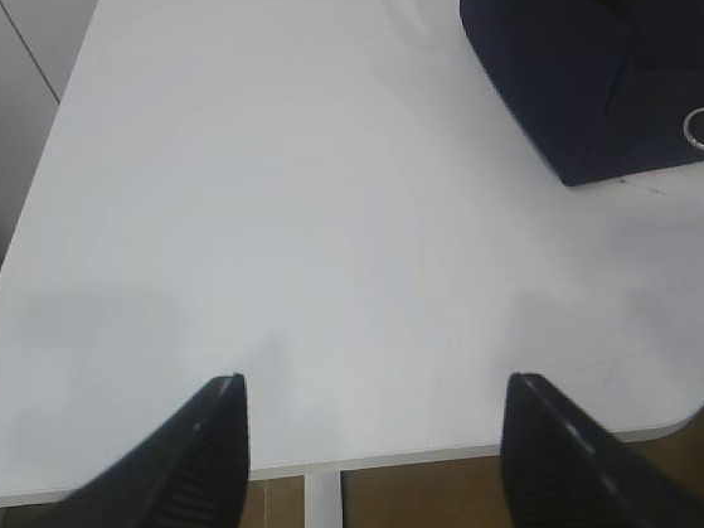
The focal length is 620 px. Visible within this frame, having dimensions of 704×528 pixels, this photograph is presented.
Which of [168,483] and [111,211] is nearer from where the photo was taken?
[168,483]

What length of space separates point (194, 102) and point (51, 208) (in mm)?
141

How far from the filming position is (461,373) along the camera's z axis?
1.137 feet

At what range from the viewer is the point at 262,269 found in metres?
0.40

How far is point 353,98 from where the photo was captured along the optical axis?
500 millimetres

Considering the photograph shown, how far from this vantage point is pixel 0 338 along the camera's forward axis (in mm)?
388

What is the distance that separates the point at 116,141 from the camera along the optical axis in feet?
1.61

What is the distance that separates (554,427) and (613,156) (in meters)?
0.34

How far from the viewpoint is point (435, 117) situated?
18.81 inches

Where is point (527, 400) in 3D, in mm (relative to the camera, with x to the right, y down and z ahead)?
(29, 23, 104)

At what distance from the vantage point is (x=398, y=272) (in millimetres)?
392

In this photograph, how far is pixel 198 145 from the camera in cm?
48.1

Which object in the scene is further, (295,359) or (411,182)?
(411,182)

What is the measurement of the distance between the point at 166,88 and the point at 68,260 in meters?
0.18

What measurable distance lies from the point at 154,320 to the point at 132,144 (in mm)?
172

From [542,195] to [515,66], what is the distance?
95 mm

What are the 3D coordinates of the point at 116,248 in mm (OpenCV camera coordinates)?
(-159, -10, 424)

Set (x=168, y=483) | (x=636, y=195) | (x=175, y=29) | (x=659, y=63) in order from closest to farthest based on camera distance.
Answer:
(x=168, y=483) → (x=659, y=63) → (x=636, y=195) → (x=175, y=29)

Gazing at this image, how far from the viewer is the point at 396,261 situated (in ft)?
1.30

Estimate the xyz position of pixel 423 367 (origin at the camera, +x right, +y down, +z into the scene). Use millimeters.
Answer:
(41, 58, 351)

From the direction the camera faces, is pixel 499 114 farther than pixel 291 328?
Yes

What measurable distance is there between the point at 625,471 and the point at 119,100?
0.52m

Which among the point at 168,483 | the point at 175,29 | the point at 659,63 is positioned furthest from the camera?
the point at 175,29
